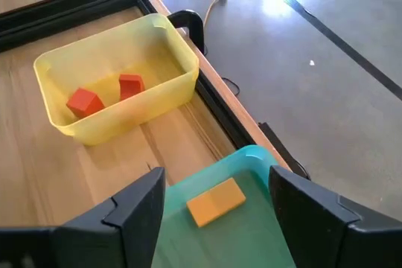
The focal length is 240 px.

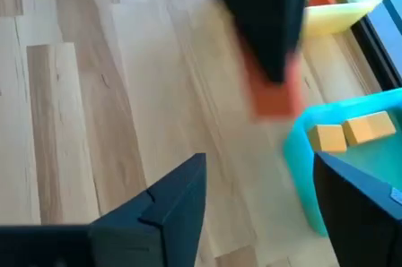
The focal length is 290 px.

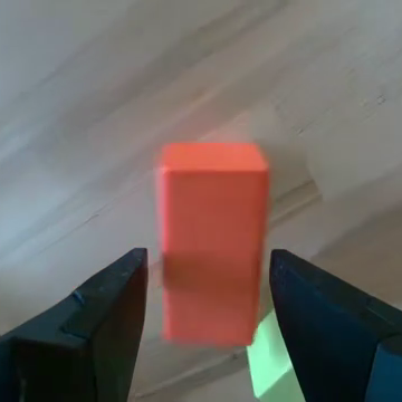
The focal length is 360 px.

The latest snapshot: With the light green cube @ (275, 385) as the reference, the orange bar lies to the left in the picture.
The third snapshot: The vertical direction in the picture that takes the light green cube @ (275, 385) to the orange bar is up.
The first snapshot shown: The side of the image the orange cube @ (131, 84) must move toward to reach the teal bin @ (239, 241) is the right.
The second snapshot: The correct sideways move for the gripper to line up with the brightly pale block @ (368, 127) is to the right.
